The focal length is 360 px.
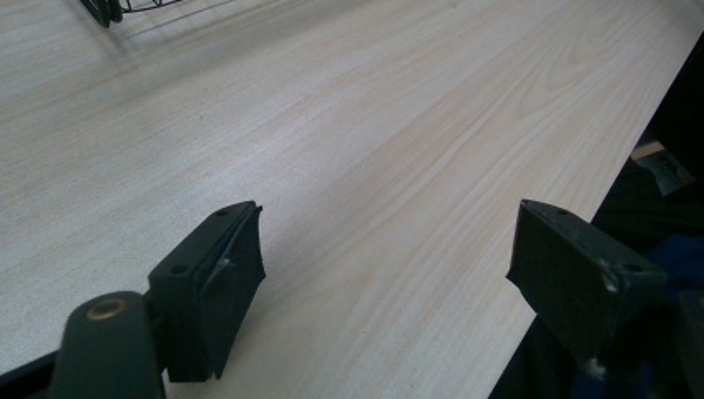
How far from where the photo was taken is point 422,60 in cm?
19.8

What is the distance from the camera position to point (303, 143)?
0.15m

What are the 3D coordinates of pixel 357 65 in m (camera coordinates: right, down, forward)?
(0.003, -0.067, 0.180)

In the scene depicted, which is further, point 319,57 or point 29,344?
point 319,57

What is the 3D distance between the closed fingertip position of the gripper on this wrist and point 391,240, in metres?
0.04

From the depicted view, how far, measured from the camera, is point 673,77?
29.8cm

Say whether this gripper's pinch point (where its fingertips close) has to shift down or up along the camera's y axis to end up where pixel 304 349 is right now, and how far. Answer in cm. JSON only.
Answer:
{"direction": "down", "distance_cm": 4.6}

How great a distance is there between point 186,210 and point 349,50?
0.11m

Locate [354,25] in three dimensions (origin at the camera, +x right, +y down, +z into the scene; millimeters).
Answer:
(1, -91, 189)

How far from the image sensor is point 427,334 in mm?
146

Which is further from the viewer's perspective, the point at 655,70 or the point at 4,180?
the point at 655,70

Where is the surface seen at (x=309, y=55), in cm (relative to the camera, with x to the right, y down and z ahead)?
(-2.0, -6.9, 17.2)

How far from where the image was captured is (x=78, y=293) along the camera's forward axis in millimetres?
110

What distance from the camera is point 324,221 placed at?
147 mm

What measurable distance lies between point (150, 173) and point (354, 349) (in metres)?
0.10

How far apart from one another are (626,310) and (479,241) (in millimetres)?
106

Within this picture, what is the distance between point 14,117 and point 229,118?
0.225ft

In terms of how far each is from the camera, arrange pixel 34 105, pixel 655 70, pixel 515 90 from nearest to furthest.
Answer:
pixel 34 105
pixel 515 90
pixel 655 70

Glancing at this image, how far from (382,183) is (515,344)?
92 mm

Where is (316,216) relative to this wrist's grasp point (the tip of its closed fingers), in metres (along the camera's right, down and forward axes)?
(-0.024, -0.001, 0.032)

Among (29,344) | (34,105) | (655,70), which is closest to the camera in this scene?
(29,344)

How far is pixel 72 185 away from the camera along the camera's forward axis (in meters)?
0.12

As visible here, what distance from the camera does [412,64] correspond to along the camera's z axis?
0.638ft

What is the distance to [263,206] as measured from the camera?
140 mm

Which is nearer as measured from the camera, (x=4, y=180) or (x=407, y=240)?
(x=4, y=180)

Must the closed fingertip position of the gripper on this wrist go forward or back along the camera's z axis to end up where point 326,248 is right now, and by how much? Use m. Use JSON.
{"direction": "forward", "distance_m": 0.030}

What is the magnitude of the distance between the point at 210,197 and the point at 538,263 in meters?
0.11
